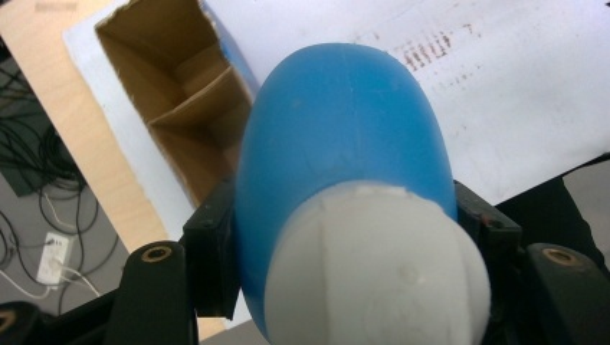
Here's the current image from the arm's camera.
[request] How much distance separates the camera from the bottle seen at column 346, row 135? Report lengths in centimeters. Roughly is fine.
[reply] It's 7 cm away.
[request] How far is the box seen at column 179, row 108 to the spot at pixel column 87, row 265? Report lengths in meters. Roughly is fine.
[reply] That's roughly 1.25 m.
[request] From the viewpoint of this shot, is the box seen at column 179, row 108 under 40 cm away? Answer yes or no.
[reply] Yes.
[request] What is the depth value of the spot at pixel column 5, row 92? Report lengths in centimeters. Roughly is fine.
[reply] Maybe 109 cm.
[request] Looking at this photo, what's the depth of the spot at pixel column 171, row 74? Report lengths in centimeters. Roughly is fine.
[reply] It's 42 cm away.
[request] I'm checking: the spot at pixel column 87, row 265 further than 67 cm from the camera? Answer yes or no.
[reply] Yes.
